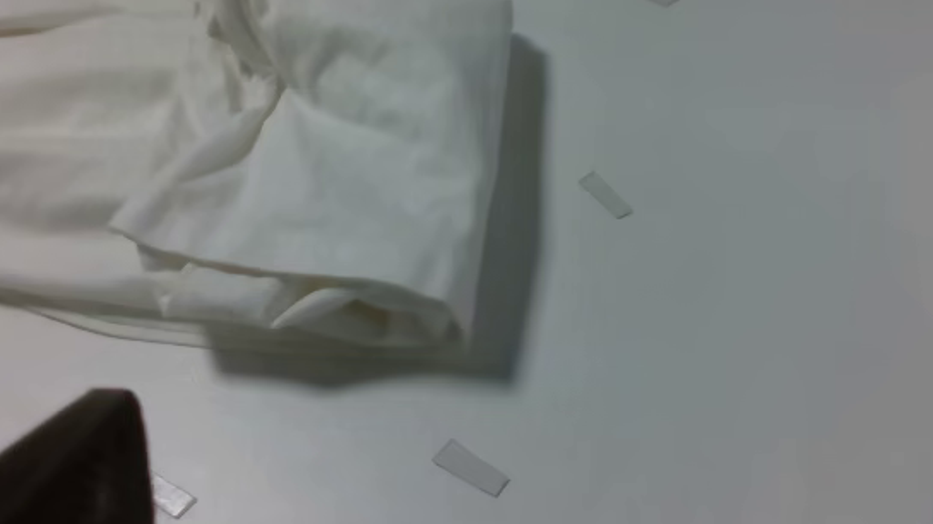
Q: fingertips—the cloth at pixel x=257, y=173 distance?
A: 35 centimeters
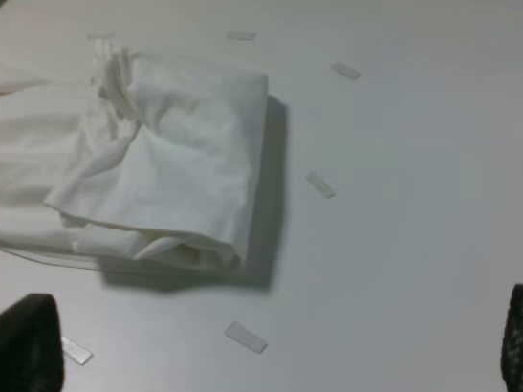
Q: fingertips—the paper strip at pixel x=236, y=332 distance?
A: 28 centimeters
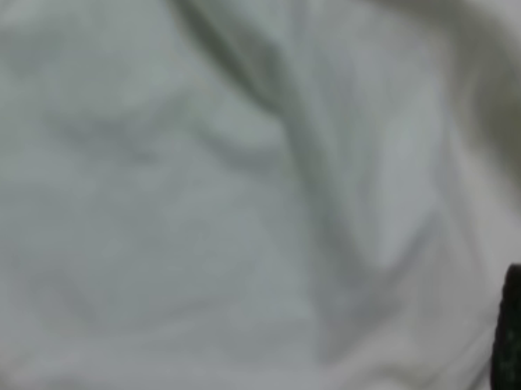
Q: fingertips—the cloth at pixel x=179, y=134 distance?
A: 15 centimeters
